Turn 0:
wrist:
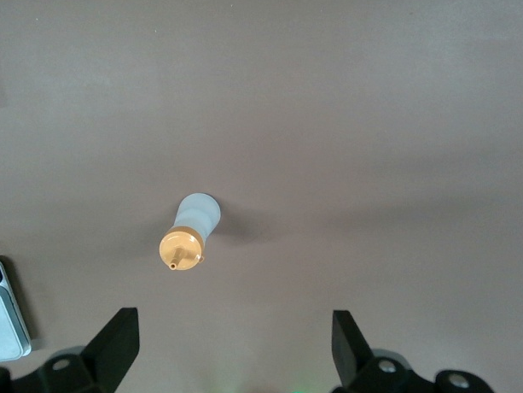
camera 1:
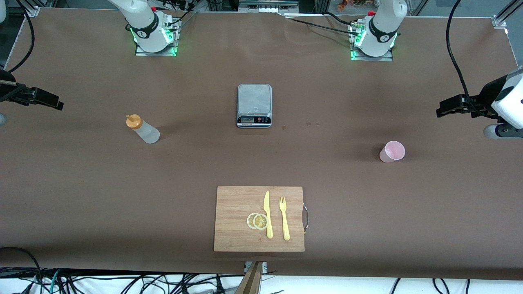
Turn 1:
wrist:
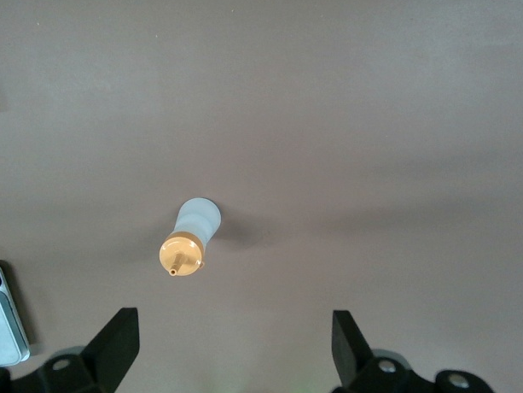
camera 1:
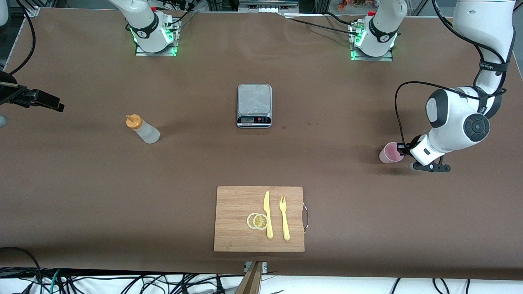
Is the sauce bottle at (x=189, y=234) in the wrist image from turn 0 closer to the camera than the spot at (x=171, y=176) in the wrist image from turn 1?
yep

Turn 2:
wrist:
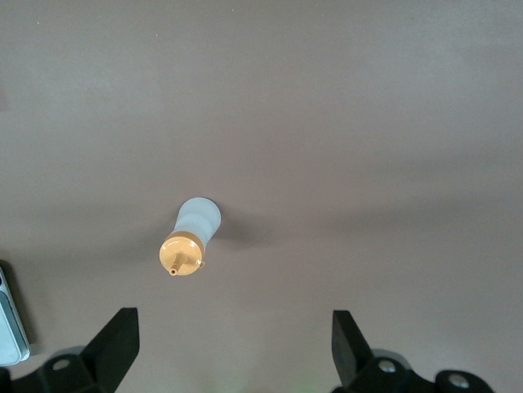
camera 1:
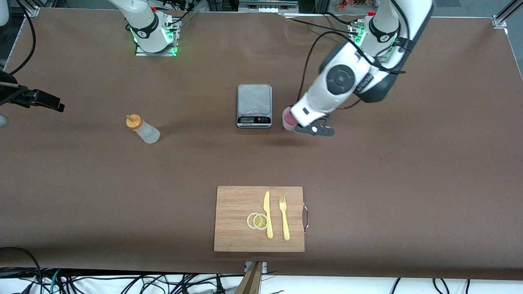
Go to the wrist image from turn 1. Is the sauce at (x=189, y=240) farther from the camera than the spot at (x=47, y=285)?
nope

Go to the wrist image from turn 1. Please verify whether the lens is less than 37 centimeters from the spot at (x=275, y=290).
nope

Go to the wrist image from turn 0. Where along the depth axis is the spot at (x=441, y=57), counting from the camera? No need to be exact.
about 50 centimeters

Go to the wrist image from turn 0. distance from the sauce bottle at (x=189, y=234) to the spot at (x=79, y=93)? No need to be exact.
about 31 centimeters

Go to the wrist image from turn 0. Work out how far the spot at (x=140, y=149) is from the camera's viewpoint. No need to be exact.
about 54 centimeters

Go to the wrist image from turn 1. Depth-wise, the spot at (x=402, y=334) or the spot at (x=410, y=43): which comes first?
the spot at (x=410, y=43)

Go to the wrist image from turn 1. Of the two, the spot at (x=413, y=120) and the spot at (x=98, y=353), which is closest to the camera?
the spot at (x=98, y=353)

